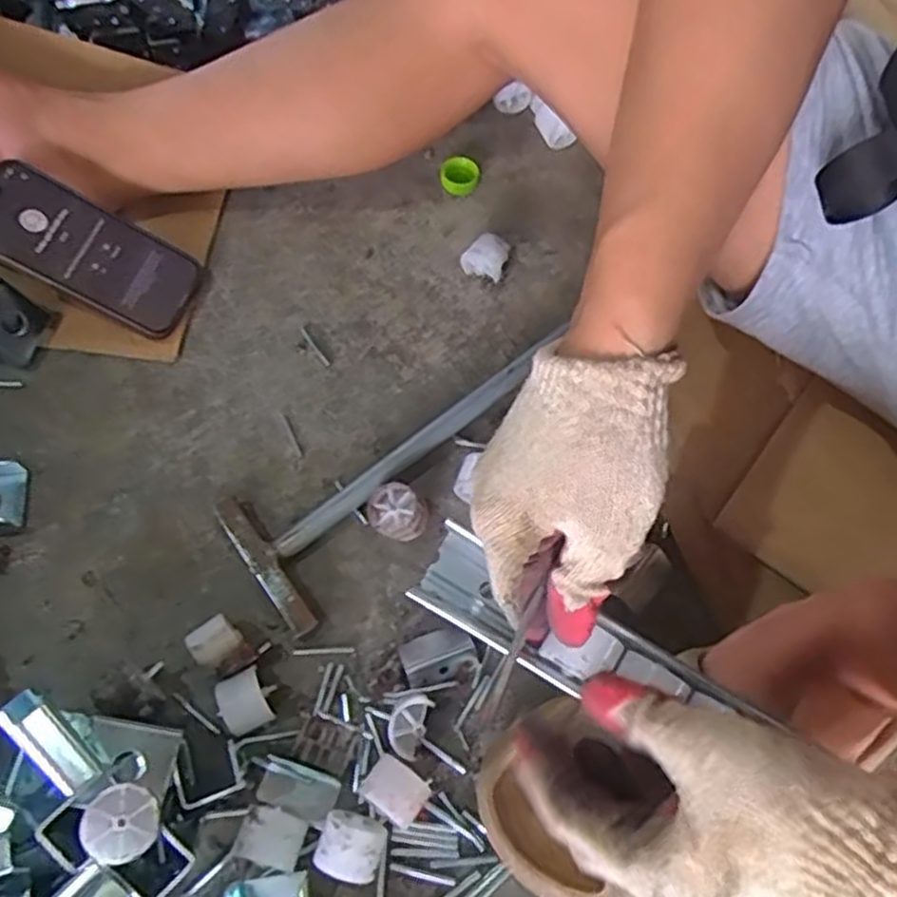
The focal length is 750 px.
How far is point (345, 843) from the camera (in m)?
0.394
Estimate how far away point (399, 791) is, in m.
0.407
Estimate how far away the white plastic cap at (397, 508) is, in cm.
49.1
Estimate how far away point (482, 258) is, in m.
0.570
